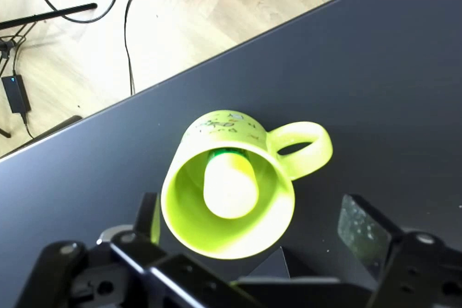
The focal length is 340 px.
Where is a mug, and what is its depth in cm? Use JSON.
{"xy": [224, 239], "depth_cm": 24.1}
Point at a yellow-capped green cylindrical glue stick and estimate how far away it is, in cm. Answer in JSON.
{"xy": [230, 187], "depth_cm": 18.9}
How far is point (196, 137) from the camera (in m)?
0.23
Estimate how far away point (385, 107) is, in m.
0.28
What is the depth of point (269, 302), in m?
0.09
